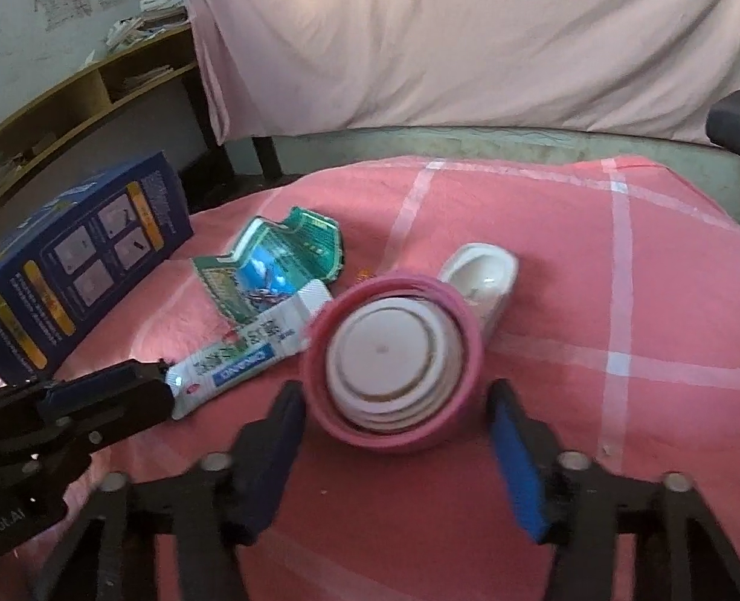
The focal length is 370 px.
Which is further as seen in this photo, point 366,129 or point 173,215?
point 366,129

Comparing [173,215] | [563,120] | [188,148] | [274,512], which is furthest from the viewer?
[188,148]

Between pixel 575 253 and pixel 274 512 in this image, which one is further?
pixel 575 253

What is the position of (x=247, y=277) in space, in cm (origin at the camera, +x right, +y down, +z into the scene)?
(-6.2, -1.1, 17.9)

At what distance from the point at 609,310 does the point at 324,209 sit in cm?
15.3

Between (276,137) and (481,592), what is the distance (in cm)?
144.6

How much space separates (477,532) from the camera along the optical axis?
0.278 feet

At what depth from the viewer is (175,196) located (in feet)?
0.808

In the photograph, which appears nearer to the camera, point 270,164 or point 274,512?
point 274,512

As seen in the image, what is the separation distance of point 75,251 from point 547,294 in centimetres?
26.1

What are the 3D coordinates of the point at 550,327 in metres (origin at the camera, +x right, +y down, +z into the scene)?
(0.067, 0.010, 0.126)

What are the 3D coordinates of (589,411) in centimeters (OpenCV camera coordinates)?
(7.1, 3.7, 10.2)

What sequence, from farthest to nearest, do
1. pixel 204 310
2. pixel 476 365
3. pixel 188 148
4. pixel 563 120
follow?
pixel 188 148 → pixel 563 120 → pixel 204 310 → pixel 476 365

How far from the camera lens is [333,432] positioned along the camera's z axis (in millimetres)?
102

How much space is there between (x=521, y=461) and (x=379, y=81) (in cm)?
108.6

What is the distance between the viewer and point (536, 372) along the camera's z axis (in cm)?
11.7

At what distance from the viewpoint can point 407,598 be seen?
0.075m

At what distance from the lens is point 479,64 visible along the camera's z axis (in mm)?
795

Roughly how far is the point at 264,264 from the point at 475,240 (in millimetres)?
101

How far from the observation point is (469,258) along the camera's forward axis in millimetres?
140

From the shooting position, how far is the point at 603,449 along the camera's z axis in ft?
0.300

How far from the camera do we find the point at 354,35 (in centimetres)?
84.8

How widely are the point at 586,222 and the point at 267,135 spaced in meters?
1.266
